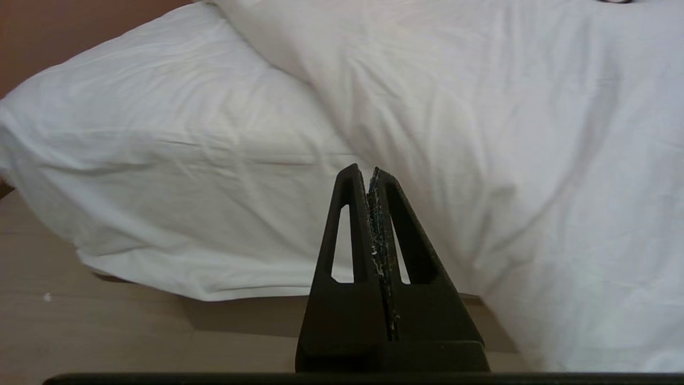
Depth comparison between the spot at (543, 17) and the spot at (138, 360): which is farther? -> spot at (138, 360)
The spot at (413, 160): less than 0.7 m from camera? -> yes
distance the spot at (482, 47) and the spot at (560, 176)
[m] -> 0.161
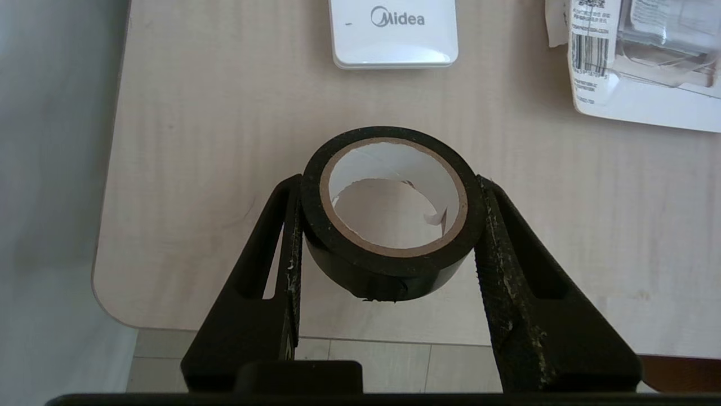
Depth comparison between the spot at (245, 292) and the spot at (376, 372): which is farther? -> spot at (376, 372)
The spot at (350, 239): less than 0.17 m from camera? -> yes
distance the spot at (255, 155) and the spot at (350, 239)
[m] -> 0.071
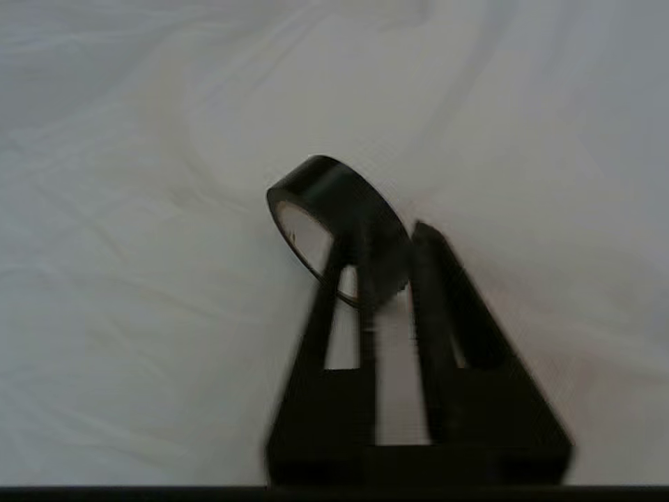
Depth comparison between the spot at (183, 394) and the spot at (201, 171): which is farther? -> spot at (201, 171)
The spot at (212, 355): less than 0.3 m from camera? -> yes
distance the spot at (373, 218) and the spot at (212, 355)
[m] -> 0.074
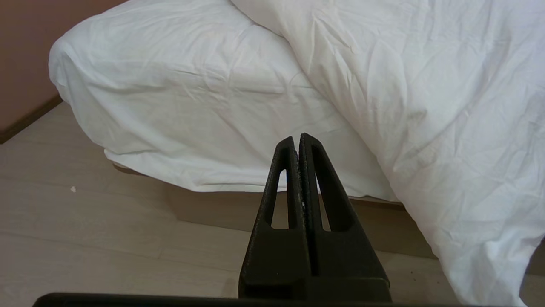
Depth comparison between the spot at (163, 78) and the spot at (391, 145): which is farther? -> spot at (163, 78)
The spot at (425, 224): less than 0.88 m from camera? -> yes
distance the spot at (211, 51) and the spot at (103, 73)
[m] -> 0.213
